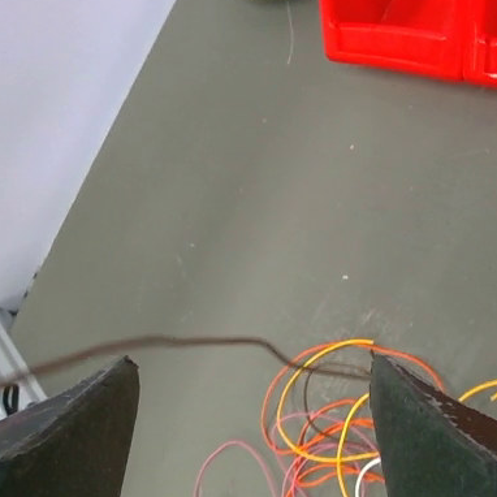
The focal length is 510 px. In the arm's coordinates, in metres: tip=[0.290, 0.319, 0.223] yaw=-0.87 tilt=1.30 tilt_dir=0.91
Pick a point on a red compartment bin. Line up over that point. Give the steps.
Red compartment bin: at (410, 44)
Where the gripper would land: (459, 428)
Error right in the image ~ 0.015 m (measured in the arm's xy plane; from this camera angle, the point appears left of the landing spot)
Error up in the image ~ 0.249 m
Image right, in the arm's axes = (cos(yaw), sin(yaw)) = (cos(-0.87), sin(-0.87)) = (0.645, -0.764)
Image up, in the arm's axes = (-sin(yaw), cos(yaw)) = (0.764, 0.645)
Move = error right * image right + error up * image up = 0.015 * (0.645, -0.764) + 0.249 * (0.764, 0.645) = (0.200, 0.149) m
Target = tip + move = (0.290, 0.319) + (0.200, 0.149) = (0.490, 0.468) m
Length of the move = sqrt(0.200**2 + 0.149**2) = 0.249 m
Lined up already (within 0.02 m)? 0.249 >= 0.02, so no
